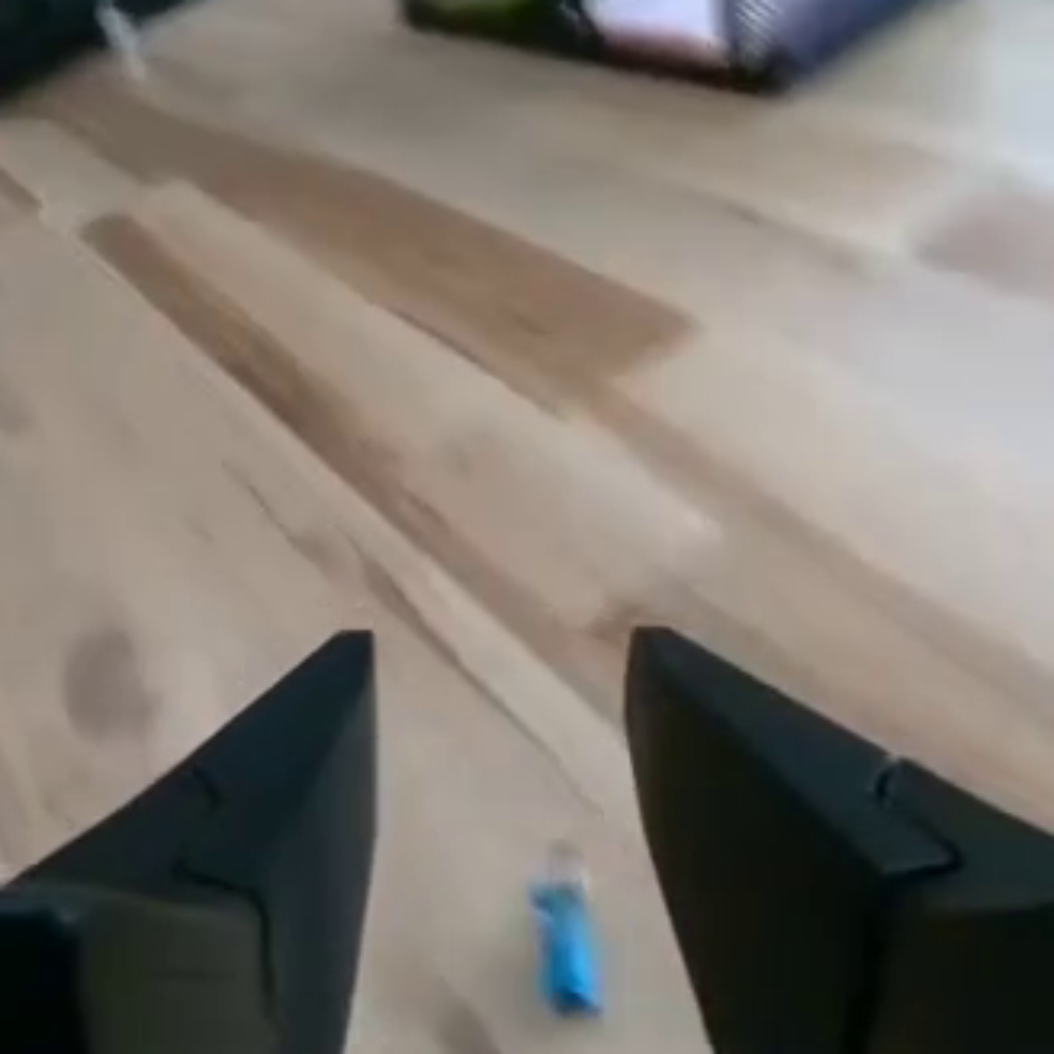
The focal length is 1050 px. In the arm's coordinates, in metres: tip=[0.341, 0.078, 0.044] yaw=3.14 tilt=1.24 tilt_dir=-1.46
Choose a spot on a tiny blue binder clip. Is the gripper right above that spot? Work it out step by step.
Tiny blue binder clip: at (560, 894)
Going straight down, the gripper lands at: (621, 920)
Gap right in the picture ≈ -0.008 m
Gap up in the picture ≈ 0.004 m
Picture right, in the arm's axes = (cos(yaw), sin(yaw)) = (cos(3.14), sin(3.14)) = (-1.000, 0.002)
Picture up, in the arm's axes = (-sin(yaw), cos(yaw)) = (-0.002, -1.000)
Move = gap right · picture right + gap up · picture up = -0.008 · (-1.000, 0.002) + 0.004 · (-0.002, -1.000) = (0.008, -0.004) m
New position = tip + move = (0.341, 0.078) + (0.008, -0.004) = (0.349, 0.074) m
Distance to move = √(0.008² + (-0.004)²) = 0.009 m
Lined up (within 0.02 m)? 0.009 < 0.02, so yes
